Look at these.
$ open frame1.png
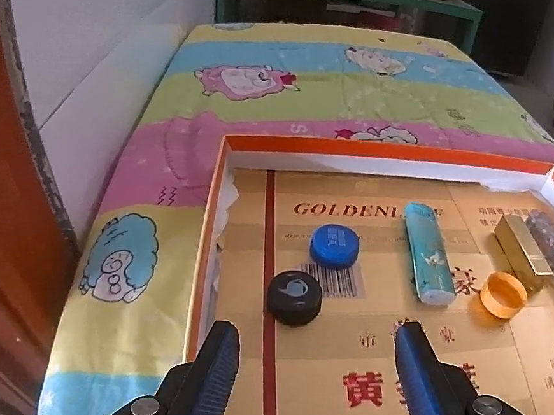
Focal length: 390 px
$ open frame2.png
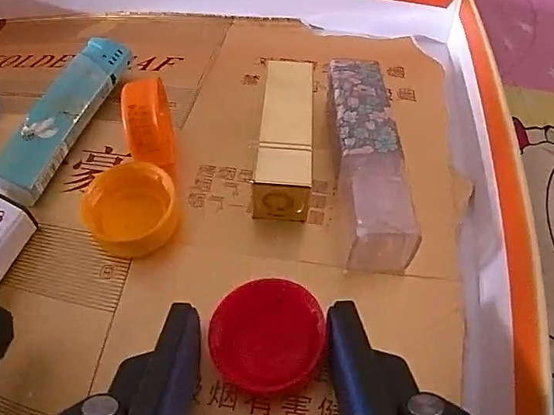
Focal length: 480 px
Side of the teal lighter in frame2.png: left.
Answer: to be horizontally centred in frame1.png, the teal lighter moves left.
